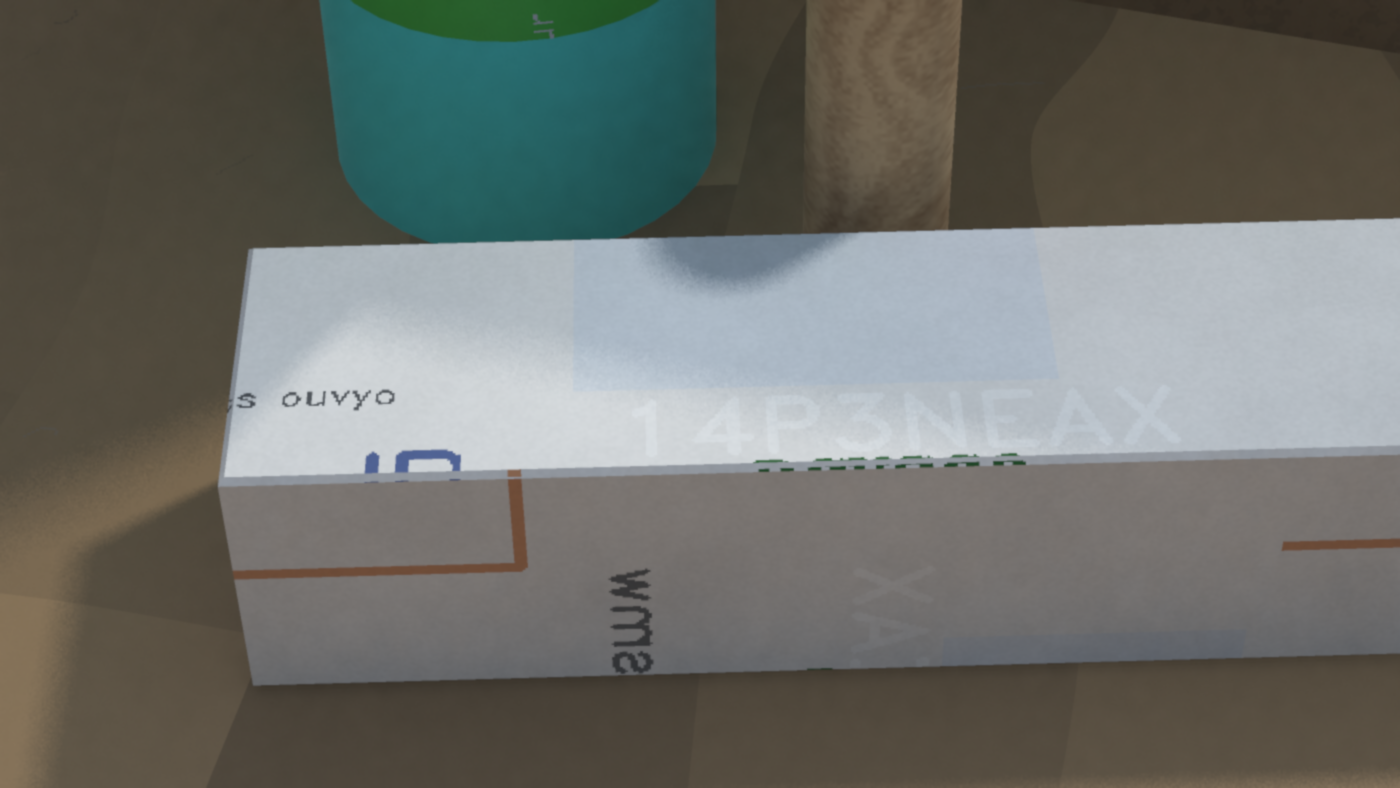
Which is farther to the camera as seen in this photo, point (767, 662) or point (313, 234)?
point (313, 234)

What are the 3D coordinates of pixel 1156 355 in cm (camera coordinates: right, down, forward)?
(5.7, -0.5, 36.6)

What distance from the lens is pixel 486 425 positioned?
14.10 inches

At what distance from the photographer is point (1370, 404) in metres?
0.359

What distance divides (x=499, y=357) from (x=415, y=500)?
0.023 m

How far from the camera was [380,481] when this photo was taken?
13.87 inches

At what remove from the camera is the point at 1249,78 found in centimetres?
46.9

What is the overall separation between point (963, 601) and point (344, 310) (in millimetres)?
87

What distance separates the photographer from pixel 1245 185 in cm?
45.0

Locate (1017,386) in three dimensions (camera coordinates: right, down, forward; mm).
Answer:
(39, -1, 362)

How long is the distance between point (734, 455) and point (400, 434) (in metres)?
0.041

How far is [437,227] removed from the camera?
1.441 feet

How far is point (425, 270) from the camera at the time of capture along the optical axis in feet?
1.244

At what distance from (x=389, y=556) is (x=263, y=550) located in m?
0.016

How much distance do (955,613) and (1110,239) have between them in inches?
2.12

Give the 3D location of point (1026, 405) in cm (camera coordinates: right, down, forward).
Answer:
(4.0, 0.1, 36.0)

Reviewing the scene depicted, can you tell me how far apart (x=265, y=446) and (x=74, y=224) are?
0.345ft

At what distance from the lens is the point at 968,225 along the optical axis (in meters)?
0.444

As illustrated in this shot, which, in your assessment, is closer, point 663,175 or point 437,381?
point 437,381

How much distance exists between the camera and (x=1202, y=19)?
1.576ft
